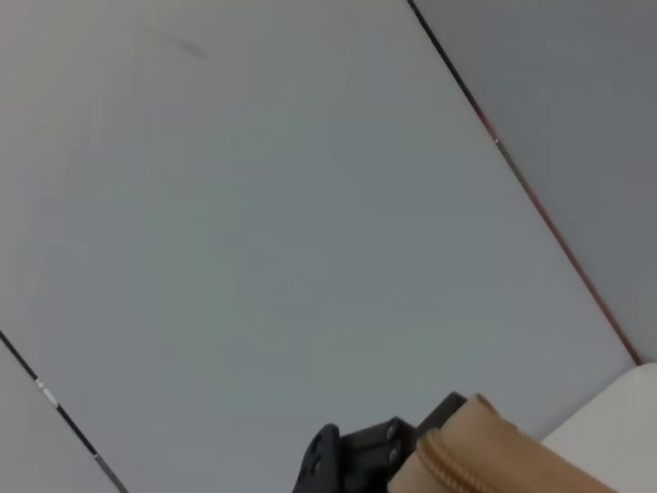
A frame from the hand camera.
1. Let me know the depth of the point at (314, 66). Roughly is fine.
Approximately 686 mm.
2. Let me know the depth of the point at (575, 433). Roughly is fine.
Approximately 716 mm.
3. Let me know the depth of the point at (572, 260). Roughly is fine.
Approximately 744 mm.
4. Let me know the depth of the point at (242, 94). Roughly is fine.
Approximately 674 mm.
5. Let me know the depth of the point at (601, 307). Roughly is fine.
Approximately 751 mm.
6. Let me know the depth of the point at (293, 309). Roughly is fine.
Approximately 692 mm.
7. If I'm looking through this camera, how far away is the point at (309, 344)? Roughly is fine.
Depth: 697 mm.
